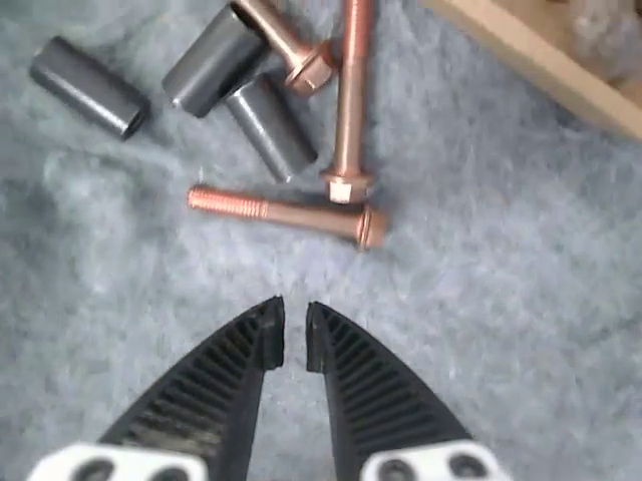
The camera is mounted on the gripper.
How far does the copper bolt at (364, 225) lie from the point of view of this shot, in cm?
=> The camera is 17.1 centimeters from the copper bolt at (364, 225).
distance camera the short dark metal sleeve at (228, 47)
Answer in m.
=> Estimated at 0.152 meters.
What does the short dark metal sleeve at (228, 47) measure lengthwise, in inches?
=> Looks like 1.5 inches.
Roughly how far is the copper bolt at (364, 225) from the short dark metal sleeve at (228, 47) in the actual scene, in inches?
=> That's roughly 3.1 inches.
